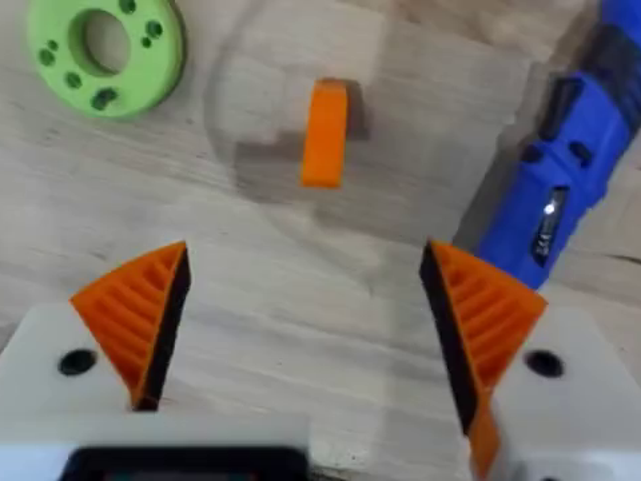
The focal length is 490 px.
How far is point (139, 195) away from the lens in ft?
1.109

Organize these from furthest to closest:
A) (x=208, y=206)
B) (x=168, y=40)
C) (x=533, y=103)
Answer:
(x=208, y=206), (x=533, y=103), (x=168, y=40)

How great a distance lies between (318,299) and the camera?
0.370 metres

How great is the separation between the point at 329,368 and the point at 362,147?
0.599ft

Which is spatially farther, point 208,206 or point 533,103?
point 208,206

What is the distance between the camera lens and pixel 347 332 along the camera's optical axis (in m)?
0.382

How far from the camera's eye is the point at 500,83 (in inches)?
11.91

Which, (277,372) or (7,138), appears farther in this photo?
(277,372)

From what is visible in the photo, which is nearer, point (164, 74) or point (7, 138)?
point (164, 74)

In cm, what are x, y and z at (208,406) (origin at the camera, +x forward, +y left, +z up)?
(42.1, 9.7, -14.4)

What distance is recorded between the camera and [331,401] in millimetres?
413

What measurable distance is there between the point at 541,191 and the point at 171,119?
23.3 cm

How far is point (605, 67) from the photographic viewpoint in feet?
0.877

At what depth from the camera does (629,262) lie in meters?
0.350

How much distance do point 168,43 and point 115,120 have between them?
0.234 feet

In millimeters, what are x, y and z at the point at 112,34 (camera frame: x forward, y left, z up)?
(293, 127, 127)

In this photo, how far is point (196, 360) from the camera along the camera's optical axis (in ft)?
1.308

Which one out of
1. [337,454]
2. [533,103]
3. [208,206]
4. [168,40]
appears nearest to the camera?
[168,40]

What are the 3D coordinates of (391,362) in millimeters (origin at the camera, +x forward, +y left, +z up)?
(394, -57, -97)

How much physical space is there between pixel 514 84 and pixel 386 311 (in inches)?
7.04

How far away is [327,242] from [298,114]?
9.3 centimetres

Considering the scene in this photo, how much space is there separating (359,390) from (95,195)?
0.256 metres

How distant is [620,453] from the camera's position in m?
0.103
